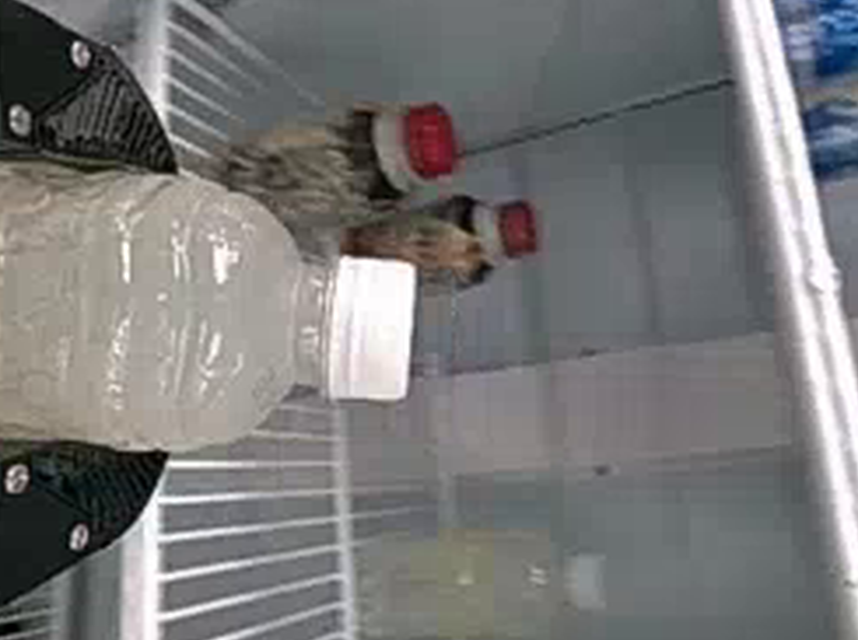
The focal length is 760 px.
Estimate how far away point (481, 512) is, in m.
0.637
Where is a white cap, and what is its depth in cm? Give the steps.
Position in the image: (369, 326)
Opposite edges: (365, 396), (375, 260)
Apparent span = sqrt((375 - 365)**2 + (396 - 260)**2) = 136 px
Physical span ~ 2.9 cm
Distance = focal length * physical span / apparent span = 760 * 2.9 / 136 = 16.2 cm
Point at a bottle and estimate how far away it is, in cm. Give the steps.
Position in the image: (36, 302)
Opposite edges: (93, 440), (105, 171)
Apparent span = sqrt((105 - 93)**2 + (440 - 171)**2) = 269 px
Physical span ~ 5.3 cm
Distance = focal length * physical span / apparent span = 760 * 5.3 / 269 = 15.0 cm
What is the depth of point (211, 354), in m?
0.149
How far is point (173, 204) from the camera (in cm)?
14.8
